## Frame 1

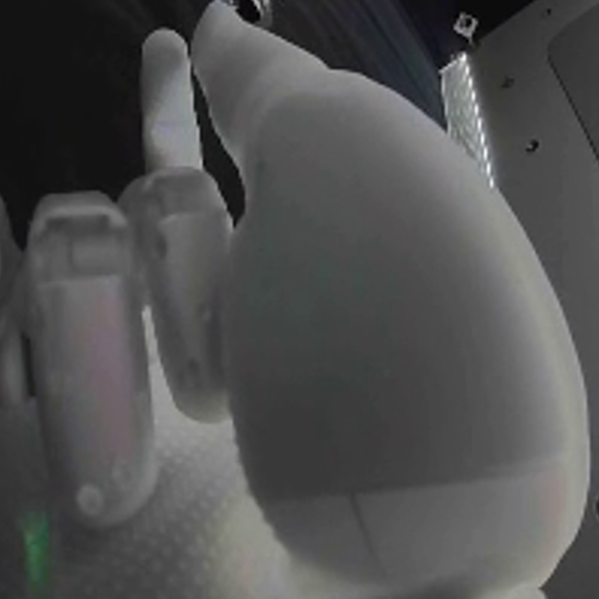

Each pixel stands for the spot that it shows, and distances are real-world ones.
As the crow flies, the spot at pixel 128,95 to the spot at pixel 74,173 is 17.4 centimetres.
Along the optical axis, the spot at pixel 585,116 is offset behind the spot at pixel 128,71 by 101.3 centimetres.
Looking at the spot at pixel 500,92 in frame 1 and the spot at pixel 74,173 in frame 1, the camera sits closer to the spot at pixel 74,173 in frame 1.
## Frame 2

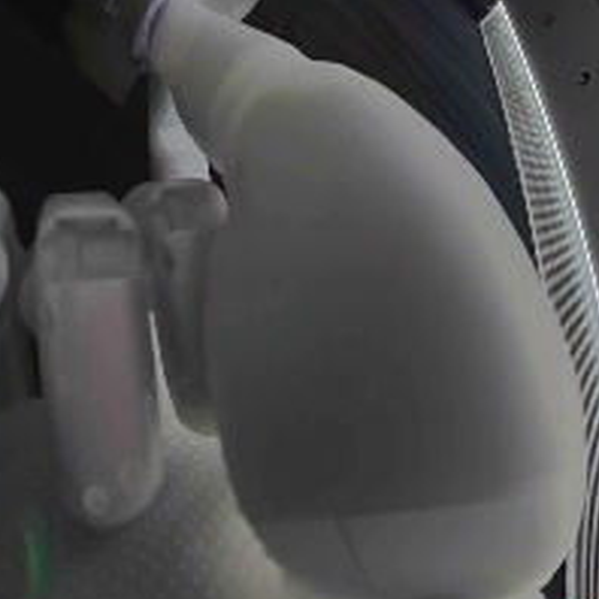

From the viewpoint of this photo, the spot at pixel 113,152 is 57.2 centimetres away.
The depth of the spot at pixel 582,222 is 149.1 centimetres.
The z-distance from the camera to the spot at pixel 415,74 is 143.4 centimetres.
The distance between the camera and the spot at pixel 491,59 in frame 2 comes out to 228.6 centimetres.
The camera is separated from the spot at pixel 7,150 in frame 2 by 45.4 centimetres.
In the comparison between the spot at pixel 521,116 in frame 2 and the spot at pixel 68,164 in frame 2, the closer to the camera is the spot at pixel 68,164 in frame 2.
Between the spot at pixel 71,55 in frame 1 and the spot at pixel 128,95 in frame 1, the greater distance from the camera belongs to the spot at pixel 128,95 in frame 1.
